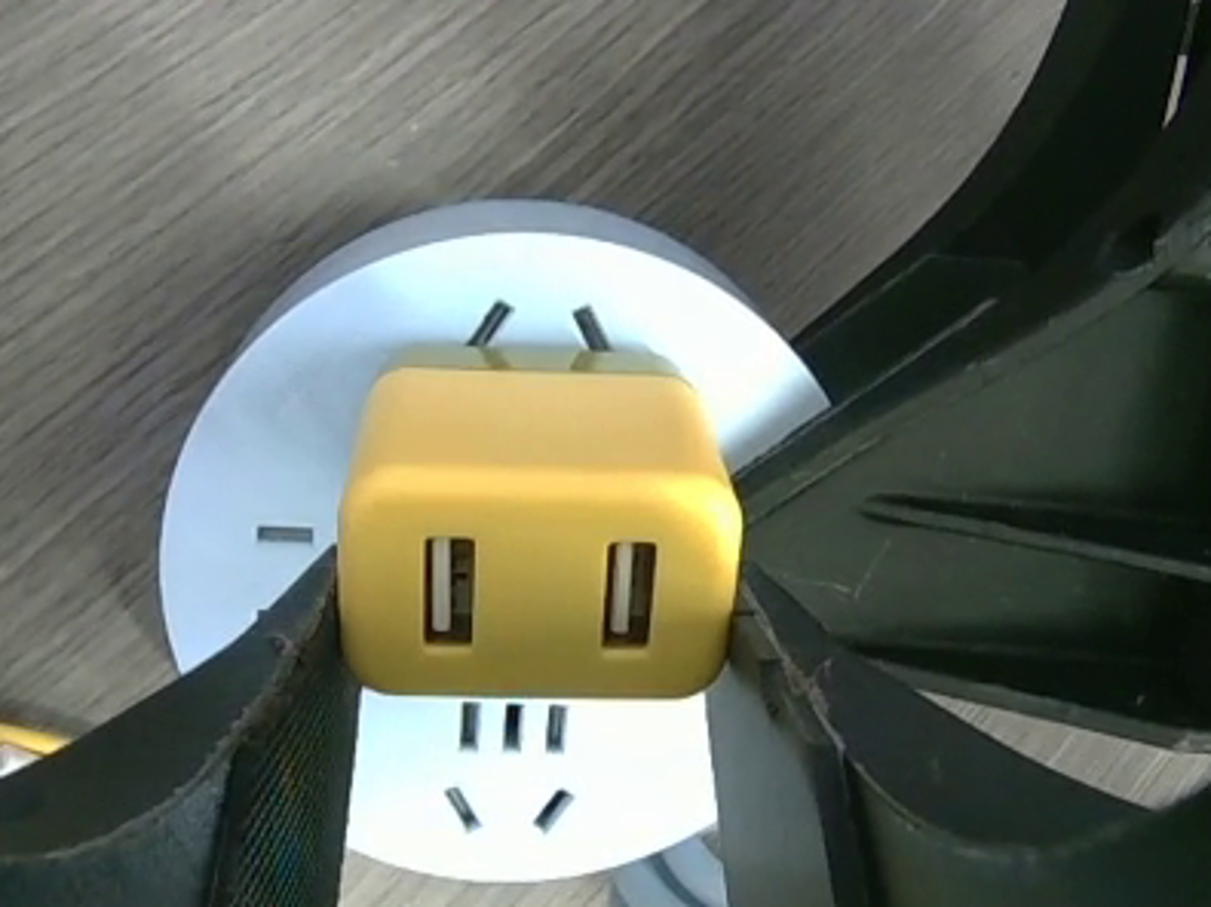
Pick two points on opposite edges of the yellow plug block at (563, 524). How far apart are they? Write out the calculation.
True size ~ 3.9 cm
Endpoints: (342, 518), (740, 529)
Size in the image = sqrt((740 - 342)**2 + (529 - 518)**2) = 398 px
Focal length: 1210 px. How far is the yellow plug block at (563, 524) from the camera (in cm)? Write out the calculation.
Depth = focal length * true size / size in the image = 1210 * 3.9 / 398 = 11.9 cm
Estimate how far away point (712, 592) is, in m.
0.121
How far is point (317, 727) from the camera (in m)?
0.110
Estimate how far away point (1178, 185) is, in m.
0.143
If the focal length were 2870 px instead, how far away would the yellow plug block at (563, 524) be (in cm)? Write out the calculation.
Depth = focal length * true size / size in the image = 2870 * 3.9 / 398 = 28.1 cm
